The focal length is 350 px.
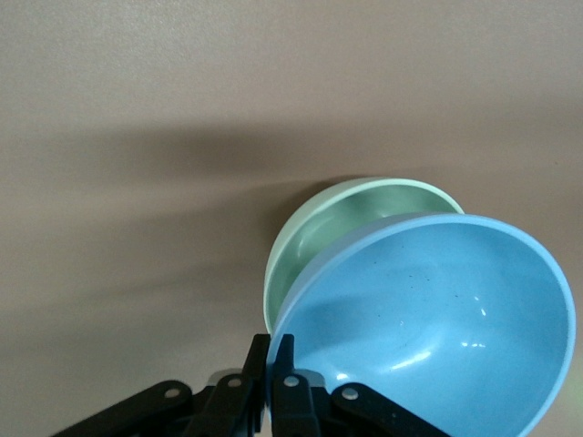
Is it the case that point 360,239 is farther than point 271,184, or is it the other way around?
point 271,184

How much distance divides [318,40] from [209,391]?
0.186 metres

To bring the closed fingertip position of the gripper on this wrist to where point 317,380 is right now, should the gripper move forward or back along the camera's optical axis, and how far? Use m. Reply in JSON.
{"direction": "back", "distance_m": 0.036}

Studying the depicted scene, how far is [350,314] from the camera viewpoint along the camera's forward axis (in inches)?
6.80

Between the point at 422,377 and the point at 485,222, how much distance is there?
95 mm

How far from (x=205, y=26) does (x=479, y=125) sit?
195 millimetres

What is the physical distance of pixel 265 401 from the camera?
13.2 cm

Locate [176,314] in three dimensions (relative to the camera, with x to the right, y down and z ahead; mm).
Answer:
(-81, 63, 241)

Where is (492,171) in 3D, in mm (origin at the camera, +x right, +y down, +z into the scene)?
(153, -39, 271)

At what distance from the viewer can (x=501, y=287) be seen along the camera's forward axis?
158 millimetres

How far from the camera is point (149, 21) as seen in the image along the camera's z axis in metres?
0.176

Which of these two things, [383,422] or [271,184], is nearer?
[383,422]

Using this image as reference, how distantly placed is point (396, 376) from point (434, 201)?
0.347 ft

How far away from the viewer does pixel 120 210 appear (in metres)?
0.206

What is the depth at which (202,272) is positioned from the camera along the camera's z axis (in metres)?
0.235

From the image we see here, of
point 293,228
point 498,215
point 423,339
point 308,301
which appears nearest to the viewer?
point 308,301

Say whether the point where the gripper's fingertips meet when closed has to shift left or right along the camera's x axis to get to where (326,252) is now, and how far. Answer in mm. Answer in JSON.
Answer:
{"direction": "right", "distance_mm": 23}

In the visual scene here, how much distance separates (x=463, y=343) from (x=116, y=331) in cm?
21.2

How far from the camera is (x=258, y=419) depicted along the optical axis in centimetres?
12.8

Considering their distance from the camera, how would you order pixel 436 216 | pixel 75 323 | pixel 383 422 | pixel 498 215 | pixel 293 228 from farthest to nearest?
pixel 498 215 > pixel 75 323 > pixel 293 228 > pixel 436 216 > pixel 383 422

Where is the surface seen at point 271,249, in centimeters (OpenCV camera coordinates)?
(-1.6, 1.9, 24.2)

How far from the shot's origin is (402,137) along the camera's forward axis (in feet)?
0.783

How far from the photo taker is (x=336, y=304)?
0.167 meters

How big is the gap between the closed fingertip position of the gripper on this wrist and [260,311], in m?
0.096

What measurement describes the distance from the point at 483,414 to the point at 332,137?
17.1 centimetres

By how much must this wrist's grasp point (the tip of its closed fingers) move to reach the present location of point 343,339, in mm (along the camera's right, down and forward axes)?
(35, -4, 12)
